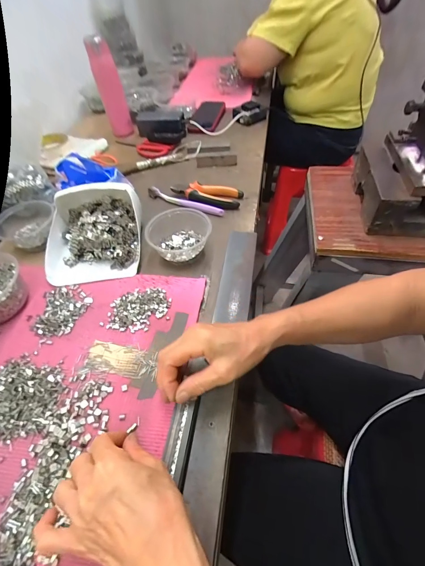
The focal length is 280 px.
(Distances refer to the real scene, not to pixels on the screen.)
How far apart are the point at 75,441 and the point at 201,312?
21.4cm

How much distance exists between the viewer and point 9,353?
376mm

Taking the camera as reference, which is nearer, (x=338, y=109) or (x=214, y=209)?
(x=214, y=209)

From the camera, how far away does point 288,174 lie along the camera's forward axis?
1.17 metres

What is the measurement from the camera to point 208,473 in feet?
0.94

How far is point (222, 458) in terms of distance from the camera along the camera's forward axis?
0.29 m

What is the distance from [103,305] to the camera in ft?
1.36

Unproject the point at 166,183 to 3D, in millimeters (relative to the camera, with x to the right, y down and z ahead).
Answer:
(-98, -213, 593)

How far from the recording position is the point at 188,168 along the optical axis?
0.67 metres

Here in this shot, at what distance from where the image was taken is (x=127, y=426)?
306 millimetres

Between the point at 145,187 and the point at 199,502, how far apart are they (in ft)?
1.83

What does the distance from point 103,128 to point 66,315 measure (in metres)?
0.64

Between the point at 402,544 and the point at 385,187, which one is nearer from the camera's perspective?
the point at 402,544

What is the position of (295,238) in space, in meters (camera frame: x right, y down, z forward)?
(0.265, -0.144, 0.883)

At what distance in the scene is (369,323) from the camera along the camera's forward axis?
324mm

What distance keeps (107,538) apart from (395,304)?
0.35 meters

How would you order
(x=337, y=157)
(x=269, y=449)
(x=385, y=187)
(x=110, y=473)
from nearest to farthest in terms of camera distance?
(x=110, y=473)
(x=385, y=187)
(x=269, y=449)
(x=337, y=157)

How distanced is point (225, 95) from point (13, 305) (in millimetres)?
891

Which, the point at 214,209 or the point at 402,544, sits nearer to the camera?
the point at 402,544

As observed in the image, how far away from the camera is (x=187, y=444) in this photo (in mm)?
285

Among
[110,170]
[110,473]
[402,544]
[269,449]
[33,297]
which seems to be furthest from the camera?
[269,449]

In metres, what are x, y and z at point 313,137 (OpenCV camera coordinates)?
(0.370, -0.533, 1.007)

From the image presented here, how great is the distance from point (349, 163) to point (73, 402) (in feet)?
3.93
